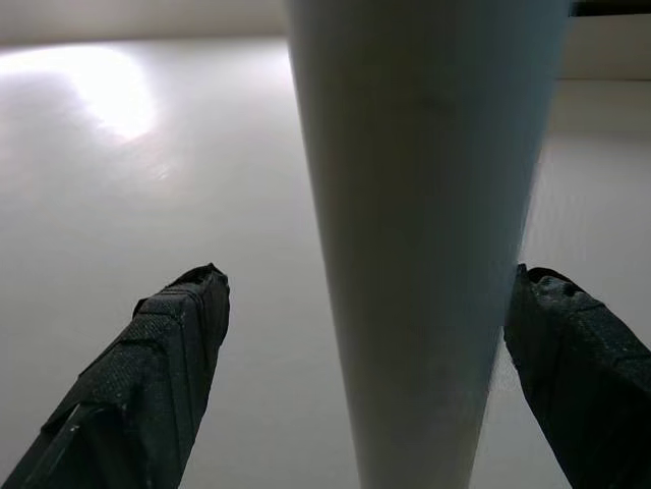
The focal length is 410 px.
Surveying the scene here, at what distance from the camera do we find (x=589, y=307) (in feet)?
0.26

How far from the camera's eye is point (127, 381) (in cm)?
6.1

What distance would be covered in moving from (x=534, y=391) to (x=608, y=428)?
0.02 m

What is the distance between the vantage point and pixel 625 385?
63mm

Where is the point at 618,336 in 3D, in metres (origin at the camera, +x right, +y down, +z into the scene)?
(0.050, 0.017, 0.070)

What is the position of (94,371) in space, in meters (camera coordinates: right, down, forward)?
(-0.037, 0.021, 0.064)

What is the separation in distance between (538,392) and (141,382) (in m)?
0.08

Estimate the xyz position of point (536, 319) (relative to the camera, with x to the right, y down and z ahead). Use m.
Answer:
(0.043, 0.016, 0.084)

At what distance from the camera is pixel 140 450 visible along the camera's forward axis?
2.45 inches

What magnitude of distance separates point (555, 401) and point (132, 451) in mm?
75

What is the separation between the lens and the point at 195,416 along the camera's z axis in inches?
3.17

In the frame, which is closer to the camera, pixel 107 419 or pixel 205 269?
pixel 107 419

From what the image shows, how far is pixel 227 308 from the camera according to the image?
0.343 ft

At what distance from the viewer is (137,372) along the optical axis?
63 mm

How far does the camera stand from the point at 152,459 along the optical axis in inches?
2.53

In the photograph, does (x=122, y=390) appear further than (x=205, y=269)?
No

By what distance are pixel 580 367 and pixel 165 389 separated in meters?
0.07

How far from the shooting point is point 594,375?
0.07 m
